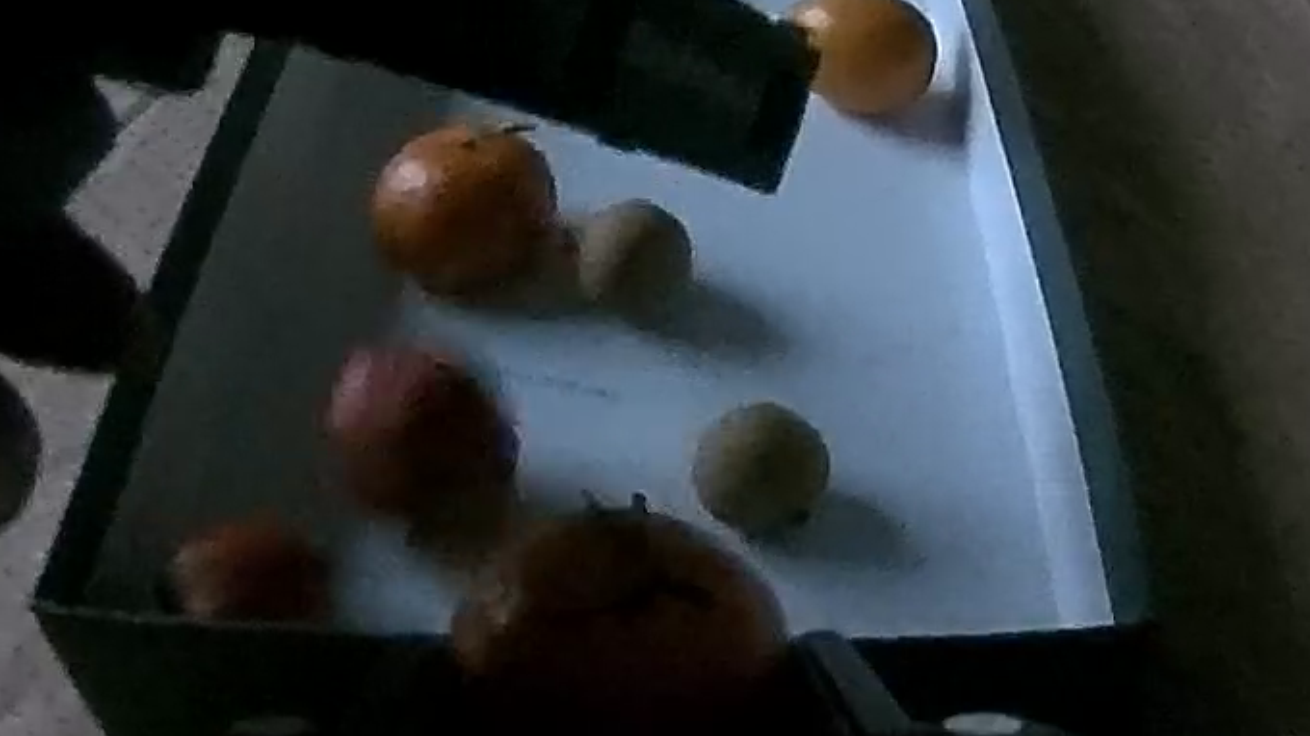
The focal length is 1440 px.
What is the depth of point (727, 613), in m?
0.14
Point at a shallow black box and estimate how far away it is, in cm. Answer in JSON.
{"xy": [1054, 330], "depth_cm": 26.2}
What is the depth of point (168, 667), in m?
0.21
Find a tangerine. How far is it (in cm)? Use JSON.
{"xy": [467, 205], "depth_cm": 30.3}
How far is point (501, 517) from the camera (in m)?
0.27
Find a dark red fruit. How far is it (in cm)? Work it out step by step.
Location: (422, 426)
Edge pixels: (326, 433), (515, 433)
Size in pixels = 515 - 326 = 189 px
True size ≈ 3.6 cm
Distance from the camera = focal length · true size / size in pixels = 1440 · 3.6 / 189 = 27.4 cm
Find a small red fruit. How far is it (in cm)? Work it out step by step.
Location: (255, 571)
Edge pixels: (172, 570), (334, 570)
Size in pixels = 334 - 172 = 162 px
True size ≈ 2.8 cm
Distance from the camera = focal length · true size / size in pixels = 1440 · 2.8 / 162 = 24.9 cm
